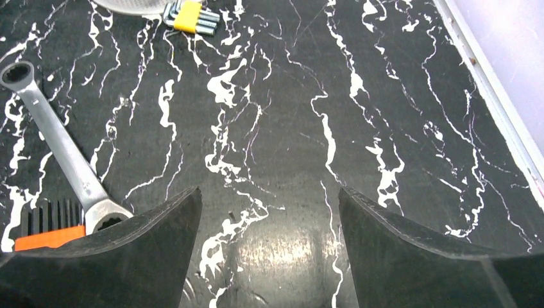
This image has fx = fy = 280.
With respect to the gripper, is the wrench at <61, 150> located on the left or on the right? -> left
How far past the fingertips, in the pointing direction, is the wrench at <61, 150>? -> 7.4 cm
